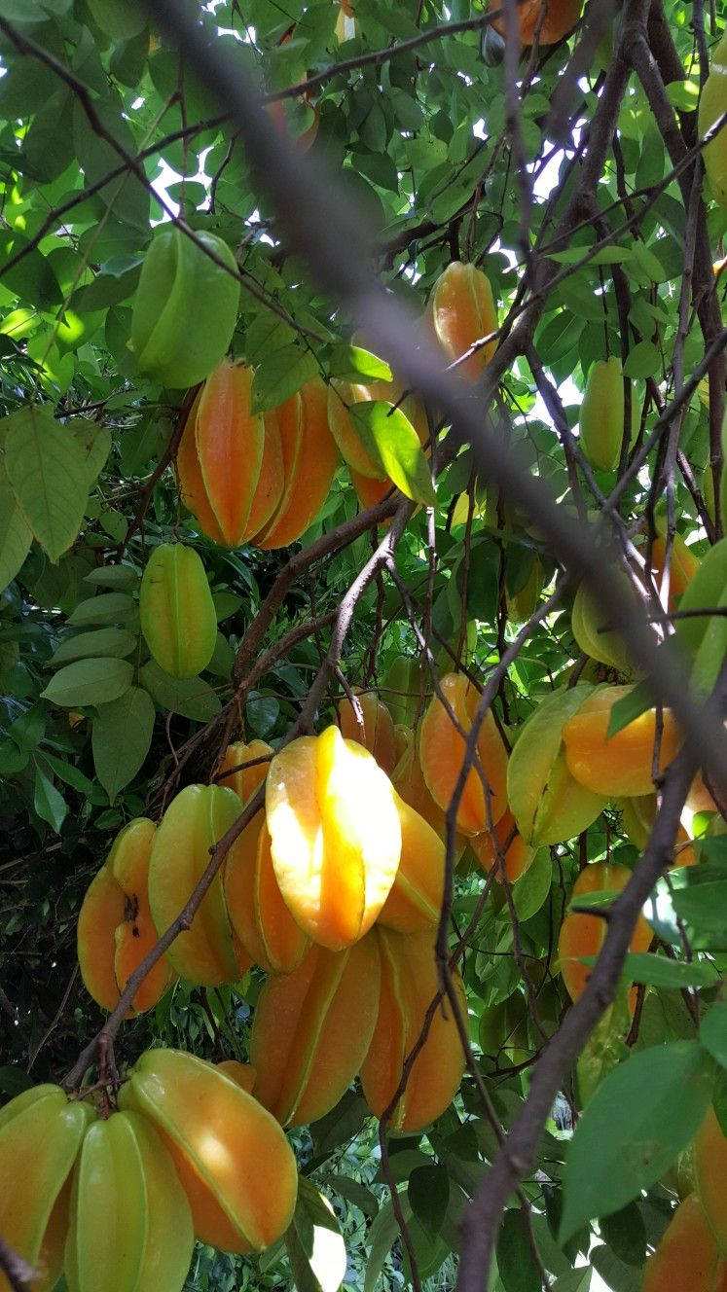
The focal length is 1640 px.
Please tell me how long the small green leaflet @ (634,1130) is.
Maybe 8.5cm.

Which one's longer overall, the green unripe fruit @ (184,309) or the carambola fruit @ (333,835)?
my pick is the carambola fruit

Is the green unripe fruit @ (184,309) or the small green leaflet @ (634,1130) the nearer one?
The small green leaflet sits closer.

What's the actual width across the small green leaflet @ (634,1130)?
About 3.5cm across.

